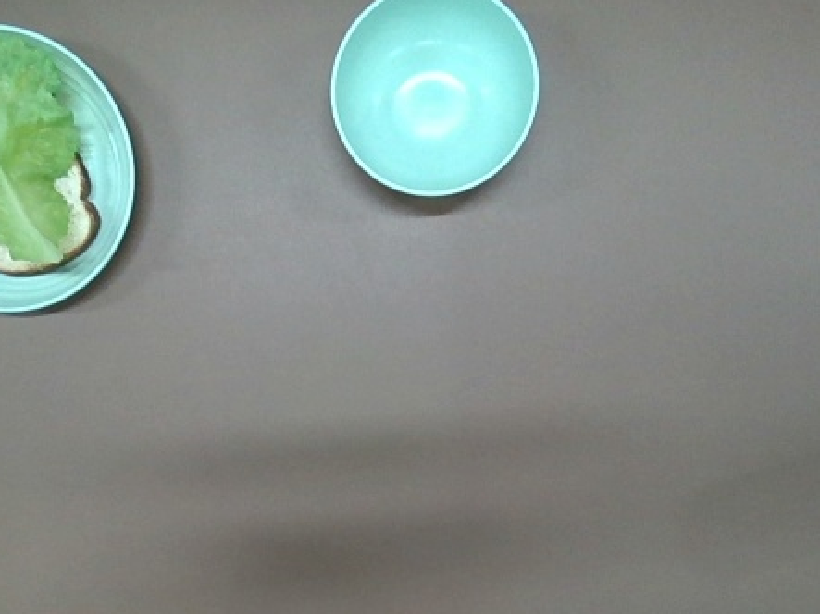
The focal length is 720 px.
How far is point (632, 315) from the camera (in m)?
0.535
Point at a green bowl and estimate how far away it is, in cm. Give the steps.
Position in the image: (434, 91)
Edges: (332, 87), (537, 87)
Apparent size = 537 - 332 = 205 px
Actual size ~ 13.4 cm
Distance = focal length * actual size / apparent size = 720 * 13.4 / 205 = 47.1 cm
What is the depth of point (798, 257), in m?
0.525
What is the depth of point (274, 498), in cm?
56.8
